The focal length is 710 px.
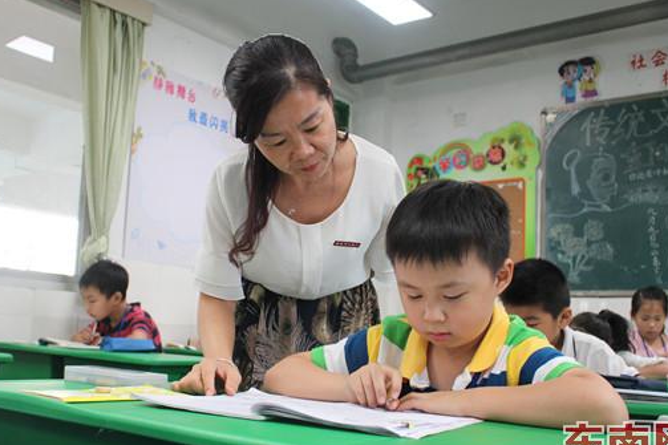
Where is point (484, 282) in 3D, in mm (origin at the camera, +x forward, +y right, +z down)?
(1079, 227, 91)

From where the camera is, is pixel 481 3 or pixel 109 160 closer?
pixel 109 160

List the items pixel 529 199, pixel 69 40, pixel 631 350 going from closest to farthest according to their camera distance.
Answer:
1. pixel 631 350
2. pixel 69 40
3. pixel 529 199

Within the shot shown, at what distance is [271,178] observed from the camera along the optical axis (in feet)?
4.70

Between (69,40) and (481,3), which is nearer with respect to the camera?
(69,40)

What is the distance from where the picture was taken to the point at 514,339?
1082 millimetres

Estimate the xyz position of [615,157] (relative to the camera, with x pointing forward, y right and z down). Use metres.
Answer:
(4.69, 1.84, -0.42)

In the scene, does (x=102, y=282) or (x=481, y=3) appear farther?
(x=481, y=3)

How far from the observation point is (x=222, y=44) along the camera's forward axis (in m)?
4.98

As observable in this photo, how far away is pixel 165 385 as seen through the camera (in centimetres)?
124

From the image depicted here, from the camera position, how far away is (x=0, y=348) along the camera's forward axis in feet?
10.4

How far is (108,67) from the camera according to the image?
4.14m

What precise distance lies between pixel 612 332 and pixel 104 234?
8.97 feet

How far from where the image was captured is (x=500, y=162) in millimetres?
5170

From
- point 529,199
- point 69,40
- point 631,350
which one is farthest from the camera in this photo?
point 529,199

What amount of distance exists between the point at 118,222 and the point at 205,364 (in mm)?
3188

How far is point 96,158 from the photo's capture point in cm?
403

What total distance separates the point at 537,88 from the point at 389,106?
4.00ft

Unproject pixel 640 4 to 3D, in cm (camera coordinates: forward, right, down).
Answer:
(449, 190, -135)

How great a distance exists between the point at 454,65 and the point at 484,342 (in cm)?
462

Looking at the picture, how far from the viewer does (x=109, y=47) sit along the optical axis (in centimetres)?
416

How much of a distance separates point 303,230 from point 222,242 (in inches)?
6.7

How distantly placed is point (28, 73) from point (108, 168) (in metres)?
0.66
